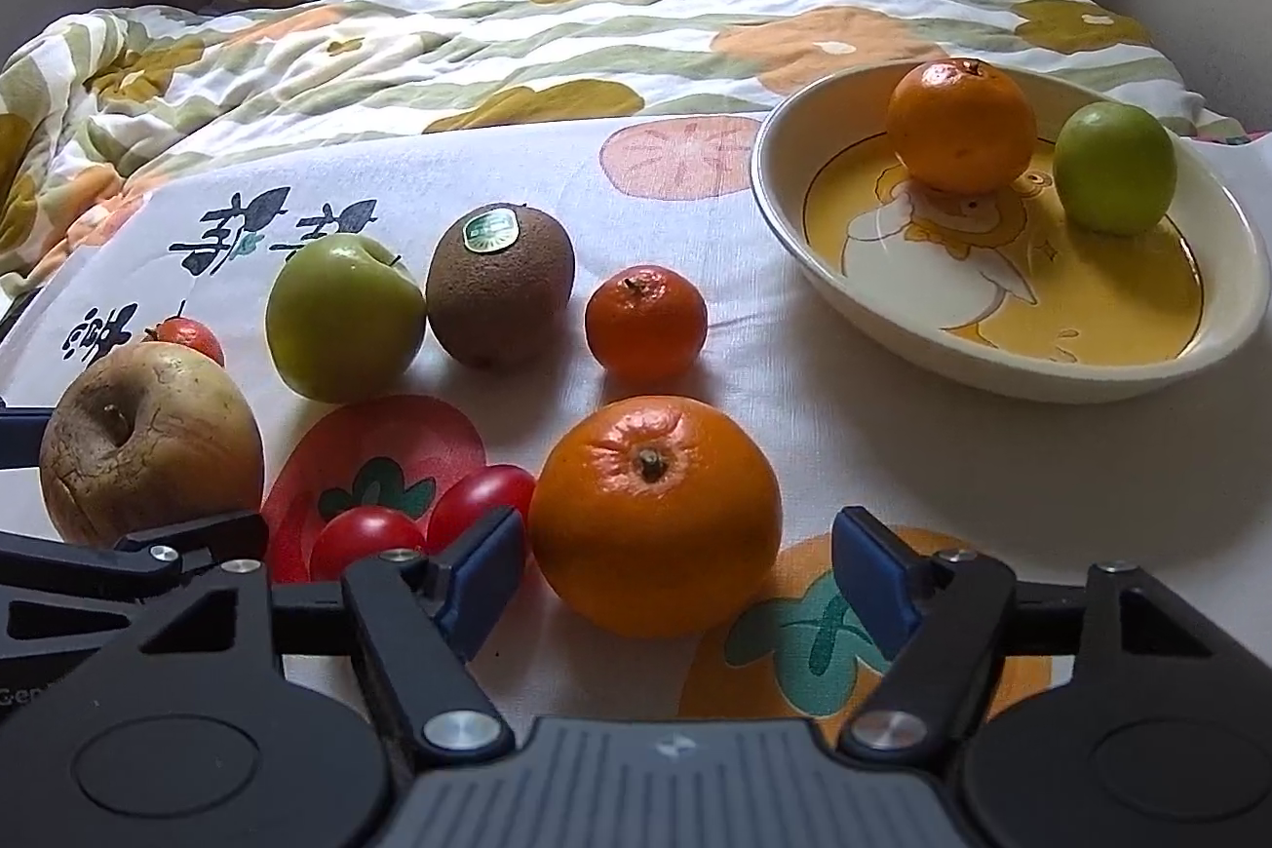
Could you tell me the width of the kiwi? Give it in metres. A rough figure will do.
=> around 0.05m
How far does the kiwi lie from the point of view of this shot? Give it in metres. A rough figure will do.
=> around 0.22m
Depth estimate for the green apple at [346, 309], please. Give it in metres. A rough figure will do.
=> around 0.21m
